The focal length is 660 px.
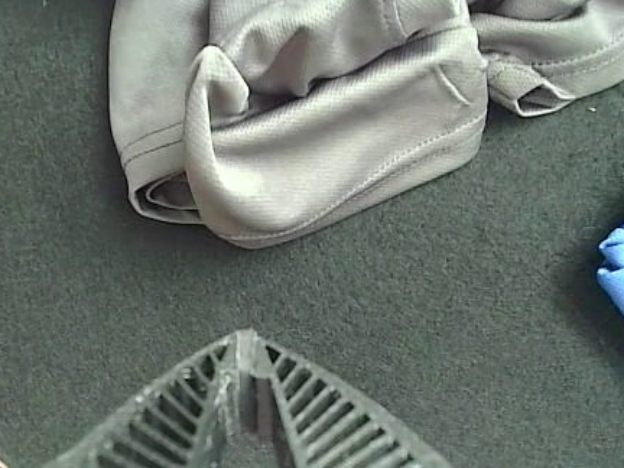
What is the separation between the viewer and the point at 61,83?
0.845 ft

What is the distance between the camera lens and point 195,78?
0.187 metres

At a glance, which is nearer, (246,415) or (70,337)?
(246,415)

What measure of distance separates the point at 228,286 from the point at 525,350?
12.1 centimetres

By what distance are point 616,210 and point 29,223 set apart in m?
0.230

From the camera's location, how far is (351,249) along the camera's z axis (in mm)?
261

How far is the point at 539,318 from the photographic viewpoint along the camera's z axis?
256mm

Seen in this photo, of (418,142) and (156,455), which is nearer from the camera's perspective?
(156,455)

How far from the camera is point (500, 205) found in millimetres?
254

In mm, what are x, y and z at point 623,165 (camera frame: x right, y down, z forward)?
(115, -25, 246)

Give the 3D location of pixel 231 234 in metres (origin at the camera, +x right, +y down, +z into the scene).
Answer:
(-0.029, 0.000, 0.236)

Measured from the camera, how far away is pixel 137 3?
230 millimetres

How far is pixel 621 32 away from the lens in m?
0.234

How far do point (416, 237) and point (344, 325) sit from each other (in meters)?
0.046

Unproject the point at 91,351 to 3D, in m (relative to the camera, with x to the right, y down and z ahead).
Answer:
(-0.093, 0.050, 0.276)

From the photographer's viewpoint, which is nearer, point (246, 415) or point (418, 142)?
point (246, 415)

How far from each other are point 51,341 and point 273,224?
0.118m

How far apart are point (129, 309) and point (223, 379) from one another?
167 millimetres

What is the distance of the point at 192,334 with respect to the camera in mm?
270

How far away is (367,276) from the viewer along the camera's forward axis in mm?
262

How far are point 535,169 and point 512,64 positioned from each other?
0.041 m
